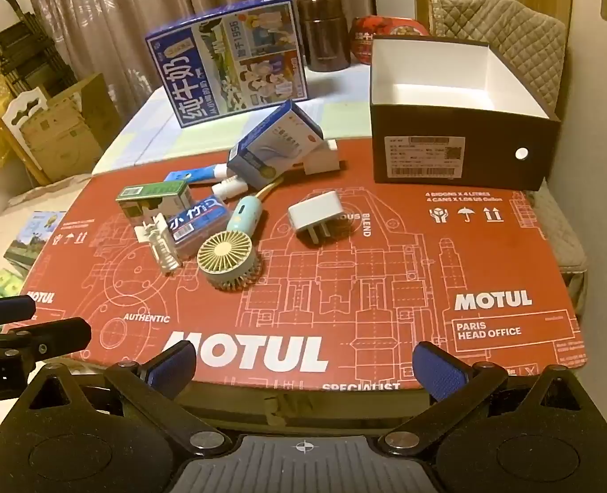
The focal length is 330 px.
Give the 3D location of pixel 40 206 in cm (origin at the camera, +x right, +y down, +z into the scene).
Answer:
(-115.8, -19.5, 112.7)

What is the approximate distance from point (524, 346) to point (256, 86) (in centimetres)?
61.1

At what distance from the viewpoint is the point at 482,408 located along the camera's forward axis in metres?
0.063

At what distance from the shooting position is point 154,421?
58mm

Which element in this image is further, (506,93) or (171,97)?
(171,97)

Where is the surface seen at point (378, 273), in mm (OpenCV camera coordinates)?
(78, 28, 343)

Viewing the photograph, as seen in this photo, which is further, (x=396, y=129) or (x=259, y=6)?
(x=259, y=6)

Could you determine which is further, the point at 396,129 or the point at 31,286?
the point at 31,286

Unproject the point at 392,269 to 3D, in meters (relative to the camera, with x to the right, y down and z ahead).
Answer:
(0.094, 0.023, 0.344)

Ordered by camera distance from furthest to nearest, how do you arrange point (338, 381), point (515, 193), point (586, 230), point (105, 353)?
point (586, 230)
point (515, 193)
point (105, 353)
point (338, 381)

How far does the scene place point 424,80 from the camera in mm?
607

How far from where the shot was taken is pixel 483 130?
33.8 centimetres

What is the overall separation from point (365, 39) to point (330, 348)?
72.5cm

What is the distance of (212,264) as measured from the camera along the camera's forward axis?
342 millimetres

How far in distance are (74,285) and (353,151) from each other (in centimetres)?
46.9

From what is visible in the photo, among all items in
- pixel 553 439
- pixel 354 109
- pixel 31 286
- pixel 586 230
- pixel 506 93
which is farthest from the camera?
pixel 586 230

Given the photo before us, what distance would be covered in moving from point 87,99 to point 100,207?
3.054 ft

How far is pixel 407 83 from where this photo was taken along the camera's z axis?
0.623 m

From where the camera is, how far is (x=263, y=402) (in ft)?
0.962

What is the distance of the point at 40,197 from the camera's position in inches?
46.48

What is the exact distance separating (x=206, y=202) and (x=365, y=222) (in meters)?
0.203

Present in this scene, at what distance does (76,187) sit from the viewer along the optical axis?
3.746 ft

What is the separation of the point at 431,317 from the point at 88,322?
0.405 metres
